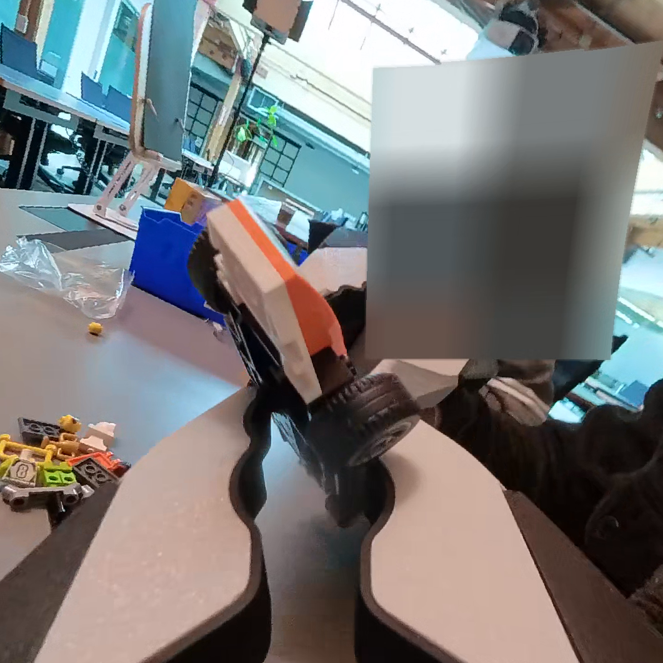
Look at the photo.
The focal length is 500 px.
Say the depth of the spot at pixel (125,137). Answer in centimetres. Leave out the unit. 468.6
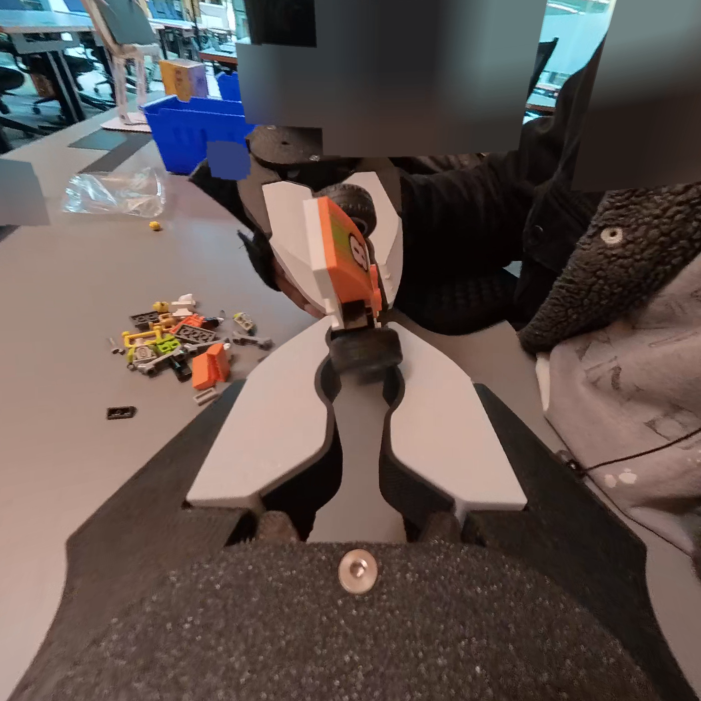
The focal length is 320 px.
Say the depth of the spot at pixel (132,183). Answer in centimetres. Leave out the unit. 49.2
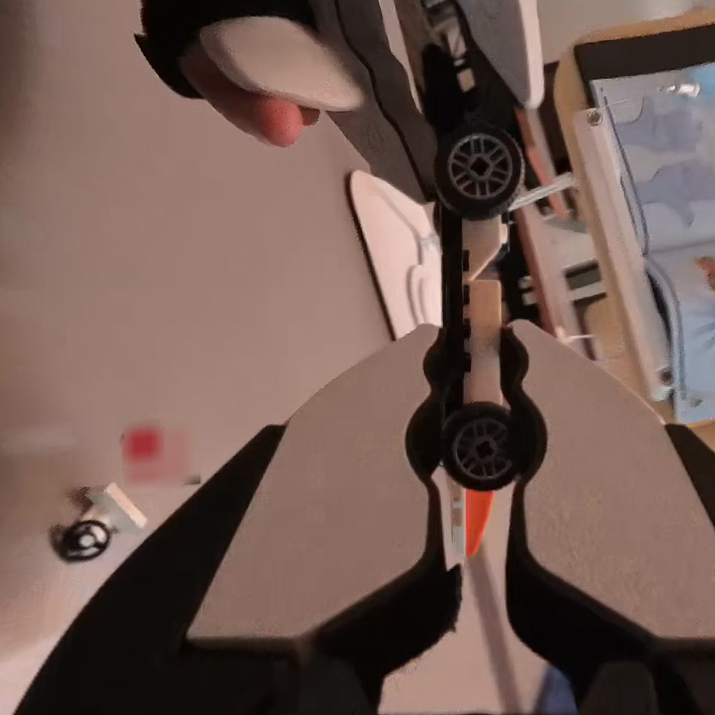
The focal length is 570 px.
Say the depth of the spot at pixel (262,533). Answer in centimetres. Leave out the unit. 8.0
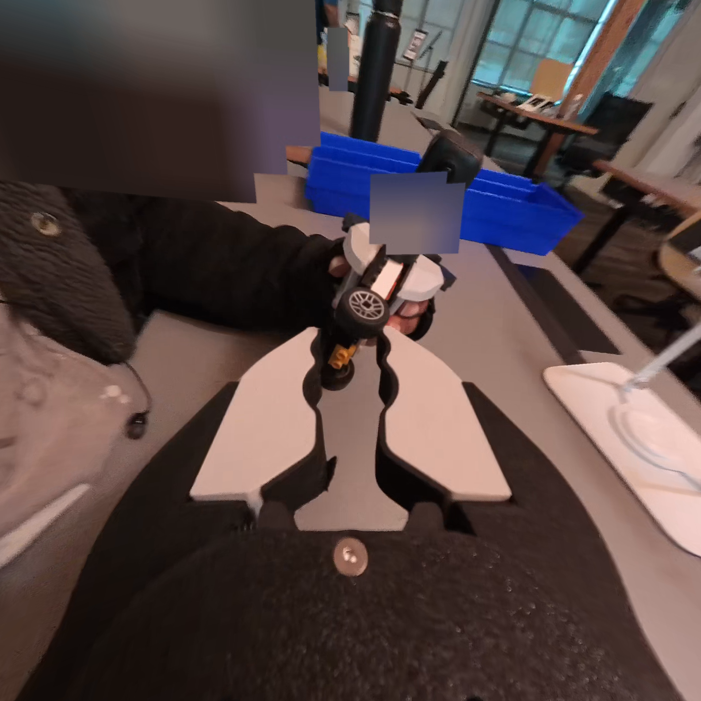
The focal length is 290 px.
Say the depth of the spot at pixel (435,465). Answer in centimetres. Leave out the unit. 6.9
